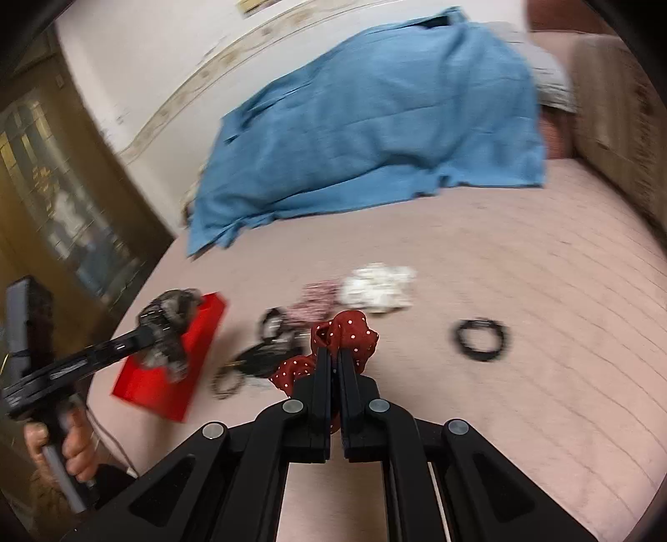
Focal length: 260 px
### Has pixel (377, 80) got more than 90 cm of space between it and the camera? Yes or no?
no

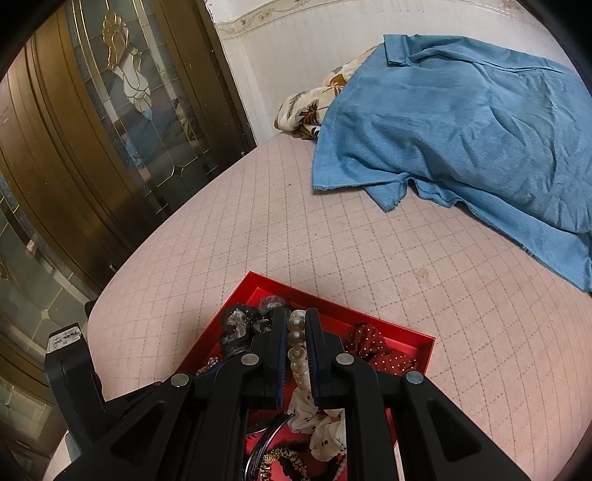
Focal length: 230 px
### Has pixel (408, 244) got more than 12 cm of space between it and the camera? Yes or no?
yes

